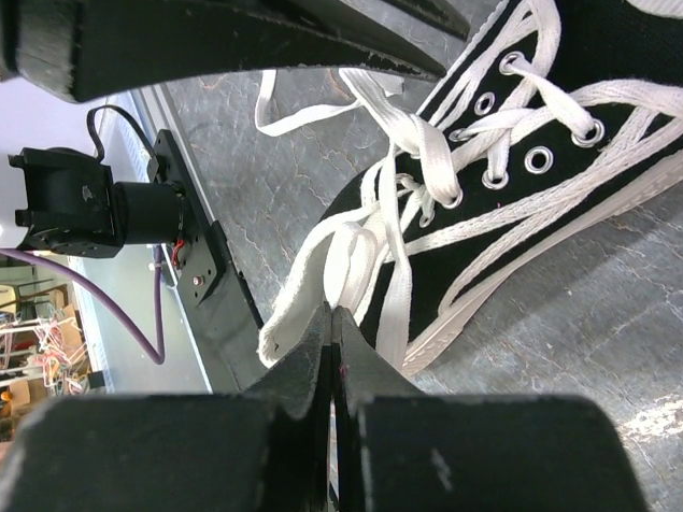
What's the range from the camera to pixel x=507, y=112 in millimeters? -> 141mm.
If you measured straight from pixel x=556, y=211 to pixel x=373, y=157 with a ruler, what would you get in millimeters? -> 139mm.
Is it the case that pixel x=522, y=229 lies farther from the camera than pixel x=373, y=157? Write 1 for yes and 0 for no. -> 0
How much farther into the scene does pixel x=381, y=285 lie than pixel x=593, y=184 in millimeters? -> 31mm.
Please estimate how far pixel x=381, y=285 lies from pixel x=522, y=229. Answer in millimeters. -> 52mm.
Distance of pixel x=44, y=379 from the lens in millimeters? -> 3474mm.
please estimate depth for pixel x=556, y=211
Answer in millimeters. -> 132mm.
